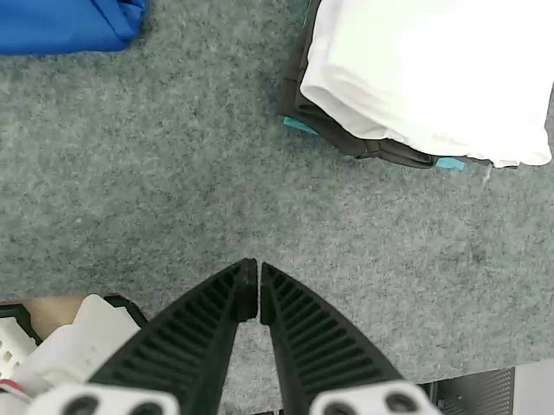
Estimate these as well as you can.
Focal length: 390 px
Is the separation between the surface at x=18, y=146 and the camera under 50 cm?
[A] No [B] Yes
[B] Yes
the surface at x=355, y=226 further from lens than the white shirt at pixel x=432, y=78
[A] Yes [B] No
[A] Yes
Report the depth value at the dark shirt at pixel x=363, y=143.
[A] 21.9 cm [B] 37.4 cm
[A] 21.9 cm
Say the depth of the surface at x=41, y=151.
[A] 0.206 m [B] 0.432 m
[A] 0.206 m
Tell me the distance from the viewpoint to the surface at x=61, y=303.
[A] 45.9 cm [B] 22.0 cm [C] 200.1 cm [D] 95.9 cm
[B] 22.0 cm
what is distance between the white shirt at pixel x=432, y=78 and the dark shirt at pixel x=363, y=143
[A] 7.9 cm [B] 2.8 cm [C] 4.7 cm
[C] 4.7 cm
